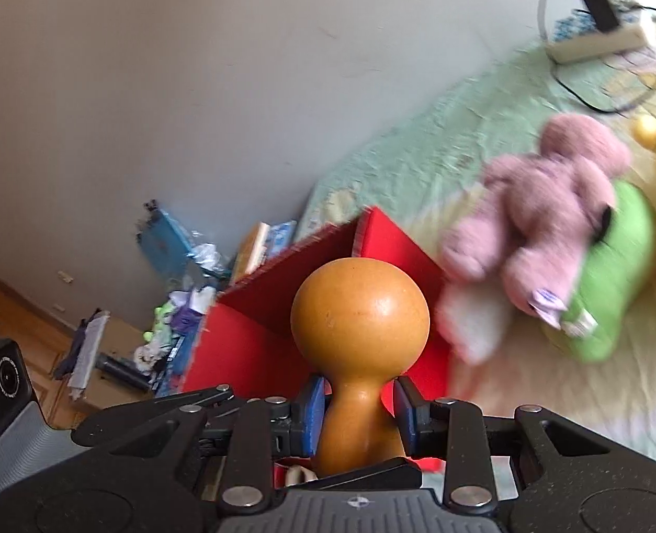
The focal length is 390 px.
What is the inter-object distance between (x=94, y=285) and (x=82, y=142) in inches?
35.42

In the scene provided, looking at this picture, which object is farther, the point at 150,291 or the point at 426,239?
the point at 150,291

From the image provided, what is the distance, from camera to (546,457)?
59 millimetres

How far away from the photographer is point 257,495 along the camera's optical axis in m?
0.055

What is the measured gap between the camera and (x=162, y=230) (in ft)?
3.528

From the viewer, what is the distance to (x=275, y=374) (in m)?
0.539

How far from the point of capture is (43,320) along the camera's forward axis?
85.27 inches

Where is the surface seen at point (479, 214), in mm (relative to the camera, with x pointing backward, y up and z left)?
(-241, 35, -99)

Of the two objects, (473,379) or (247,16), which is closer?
(473,379)

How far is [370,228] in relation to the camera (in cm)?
30.9

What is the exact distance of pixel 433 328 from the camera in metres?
0.330

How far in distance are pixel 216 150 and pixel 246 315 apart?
506mm

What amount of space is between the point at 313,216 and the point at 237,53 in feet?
1.207

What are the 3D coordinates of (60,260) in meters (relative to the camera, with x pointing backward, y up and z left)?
(-1.497, 0.044, 1.243)

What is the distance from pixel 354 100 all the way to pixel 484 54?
0.862 feet

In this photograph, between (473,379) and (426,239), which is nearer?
(473,379)

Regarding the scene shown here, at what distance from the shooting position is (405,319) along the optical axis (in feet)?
0.425

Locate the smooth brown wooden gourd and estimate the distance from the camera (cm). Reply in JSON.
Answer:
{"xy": [360, 314], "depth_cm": 12.6}
